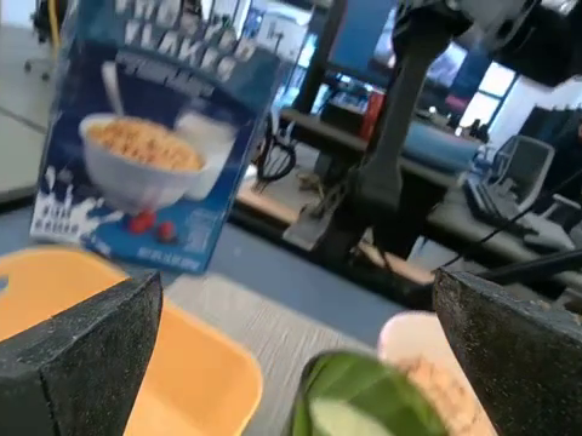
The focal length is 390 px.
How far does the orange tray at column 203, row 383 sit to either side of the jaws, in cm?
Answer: left by 5.4 cm
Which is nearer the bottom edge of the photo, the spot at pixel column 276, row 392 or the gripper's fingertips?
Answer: the spot at pixel column 276, row 392
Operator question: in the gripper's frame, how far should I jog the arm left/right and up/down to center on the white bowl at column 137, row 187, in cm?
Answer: left by 14.5 cm and down by 5.2 cm
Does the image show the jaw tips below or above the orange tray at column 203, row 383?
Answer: above
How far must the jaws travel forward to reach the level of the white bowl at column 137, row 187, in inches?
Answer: 12.1 in
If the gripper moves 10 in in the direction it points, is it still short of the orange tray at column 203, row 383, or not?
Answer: no
